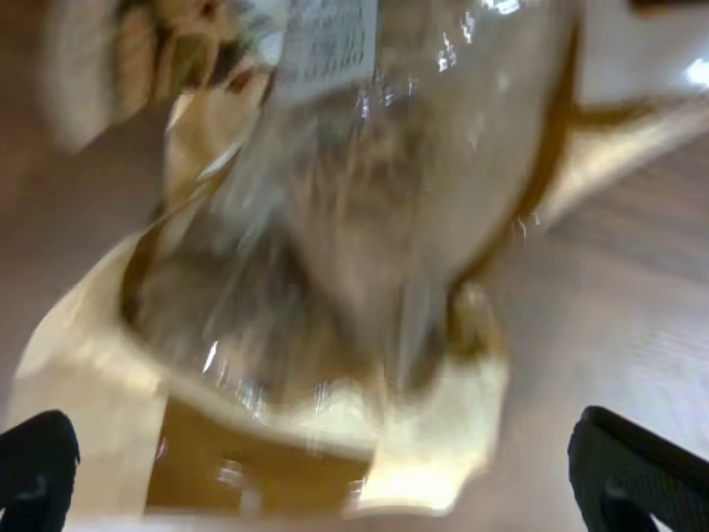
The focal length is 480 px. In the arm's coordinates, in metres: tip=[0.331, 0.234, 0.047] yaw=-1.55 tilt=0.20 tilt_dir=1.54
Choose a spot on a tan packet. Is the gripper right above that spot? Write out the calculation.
Tan packet: at (352, 266)
Spot straight below the gripper: (368, 316)
Offset right in the image ≈ -0.006 m
Offset up in the image ≈ 0.015 m
Image right, in the arm's axes = (cos(yaw), sin(yaw)) = (cos(-1.55), sin(-1.55)) = (0.021, -1.000)
Image up, in the arm's axes = (-sin(yaw), cos(yaw)) = (1.000, 0.021)
Move = offset right × image right + offset up × image up = -0.006 × (0.021, -1.000) + 0.015 × (1.000, 0.021) = (0.015, 0.006) m
New position = tip + move = (0.331, 0.234) + (0.015, 0.006) = (0.346, 0.240) m
Distance to move = √(0.015² + 0.006²) = 0.016 m
Lined up (within 0.02 m)? 0.016 < 0.02, so yes
